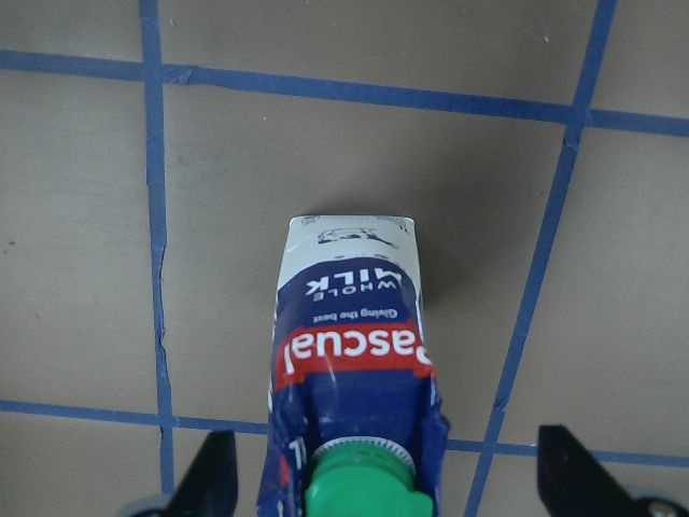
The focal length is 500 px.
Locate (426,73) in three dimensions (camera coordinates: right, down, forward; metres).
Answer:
(0.043, -0.099, 0.268)

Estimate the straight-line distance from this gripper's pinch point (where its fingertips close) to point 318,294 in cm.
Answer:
5.1

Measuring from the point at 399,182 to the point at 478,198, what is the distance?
0.156ft

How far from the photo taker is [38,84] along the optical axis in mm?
272

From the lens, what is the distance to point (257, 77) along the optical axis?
0.269 meters

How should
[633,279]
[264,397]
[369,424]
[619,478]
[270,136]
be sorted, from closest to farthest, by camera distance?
1. [369,424]
2. [270,136]
3. [633,279]
4. [264,397]
5. [619,478]

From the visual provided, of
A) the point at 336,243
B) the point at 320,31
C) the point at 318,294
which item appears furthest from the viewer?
the point at 320,31

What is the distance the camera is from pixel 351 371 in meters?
0.143

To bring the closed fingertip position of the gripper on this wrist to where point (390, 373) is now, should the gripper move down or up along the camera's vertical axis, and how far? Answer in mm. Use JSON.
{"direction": "up", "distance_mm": 25}

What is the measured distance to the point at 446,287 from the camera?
12.44 inches

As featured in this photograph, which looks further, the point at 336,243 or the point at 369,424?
the point at 336,243

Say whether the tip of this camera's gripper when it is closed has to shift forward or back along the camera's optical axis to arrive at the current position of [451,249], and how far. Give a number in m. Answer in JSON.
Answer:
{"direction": "forward", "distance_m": 0.146}

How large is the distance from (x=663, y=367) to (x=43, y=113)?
1.371 feet

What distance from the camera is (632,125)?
27.7cm

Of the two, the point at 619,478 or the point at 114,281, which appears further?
the point at 619,478

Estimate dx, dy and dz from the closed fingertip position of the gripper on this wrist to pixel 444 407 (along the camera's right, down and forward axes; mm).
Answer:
(57, 47, 192)

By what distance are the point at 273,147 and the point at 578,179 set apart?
17.6 cm

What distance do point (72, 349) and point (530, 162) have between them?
1.037ft

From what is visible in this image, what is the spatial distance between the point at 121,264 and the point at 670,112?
0.332 metres

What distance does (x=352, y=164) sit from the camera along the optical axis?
0.287 m

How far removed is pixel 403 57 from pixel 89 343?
26.9 cm

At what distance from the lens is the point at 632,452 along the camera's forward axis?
366 millimetres

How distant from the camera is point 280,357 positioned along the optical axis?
15.1cm

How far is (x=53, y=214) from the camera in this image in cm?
30.1

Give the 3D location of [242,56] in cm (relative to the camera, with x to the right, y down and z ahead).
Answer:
(-5.5, -10.7, 26.6)

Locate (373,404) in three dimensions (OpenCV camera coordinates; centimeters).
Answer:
(0.7, 4.1, 14.1)

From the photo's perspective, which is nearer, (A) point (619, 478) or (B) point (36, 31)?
(B) point (36, 31)
